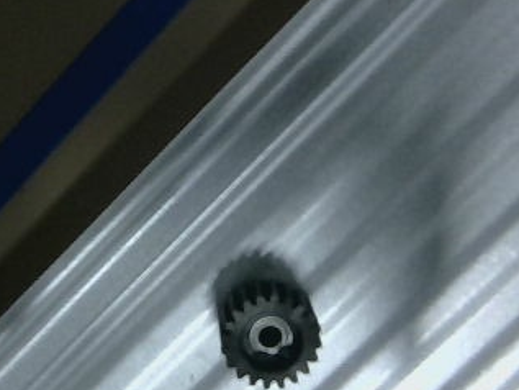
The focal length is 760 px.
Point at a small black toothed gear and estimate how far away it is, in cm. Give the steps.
Location: (267, 321)
Opposite edges: (266, 280), (273, 381)
Apparent size = sqrt((273 - 266)^2 + (381 - 280)^2) = 101 px
Real size: about 2.1 cm
Distance = focal length * real size / apparent size = 760 * 2.1 / 101 = 15.8 cm
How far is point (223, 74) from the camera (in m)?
0.168
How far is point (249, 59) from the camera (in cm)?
16.8
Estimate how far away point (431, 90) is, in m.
0.166
